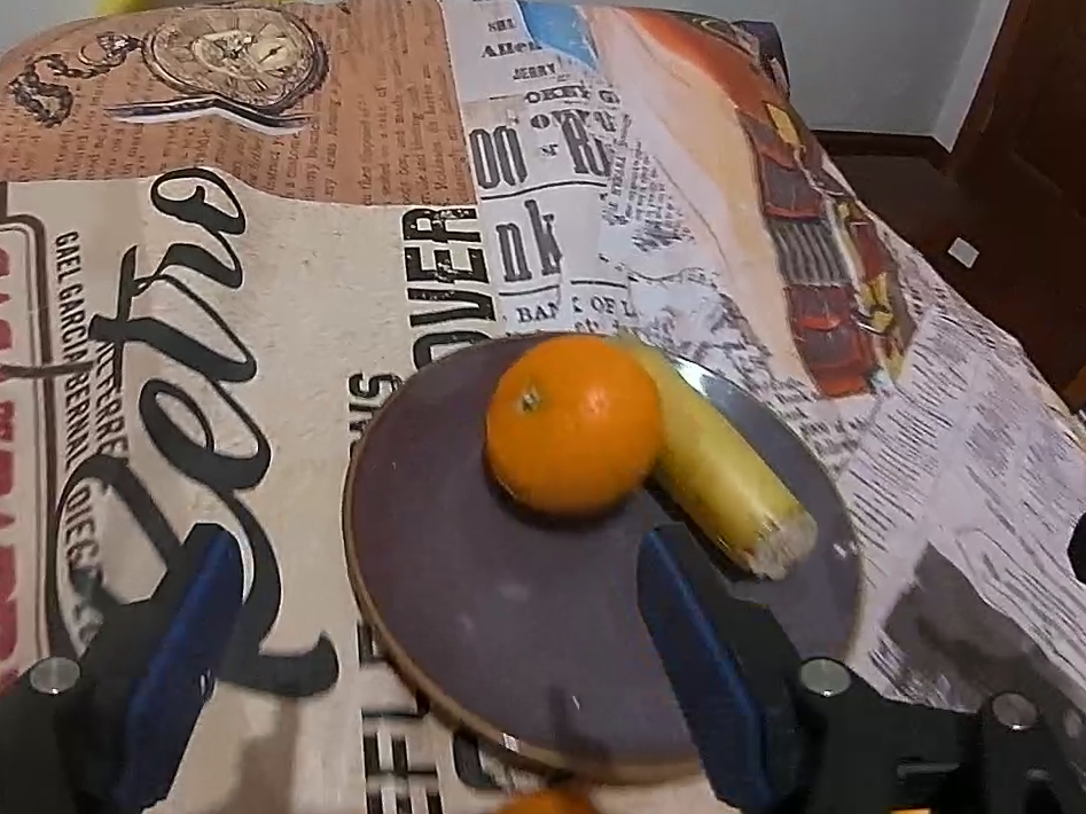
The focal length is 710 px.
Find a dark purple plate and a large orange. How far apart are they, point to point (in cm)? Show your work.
Dark purple plate: pixel (514, 619), depth ≈ 22.0 cm
Large orange: pixel (571, 417), depth ≈ 22.8 cm
Offset in the image plane ≈ 6.9 cm
Depth offset = 22.8 − 22.0 = 0.8 cm
Straight-line distance = √(offset in the image plane² + depth offset²) = √(6.9² + 0.8²) = 6.9 cm
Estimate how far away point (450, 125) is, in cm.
43.8
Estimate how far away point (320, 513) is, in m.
0.249
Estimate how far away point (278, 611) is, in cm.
21.6
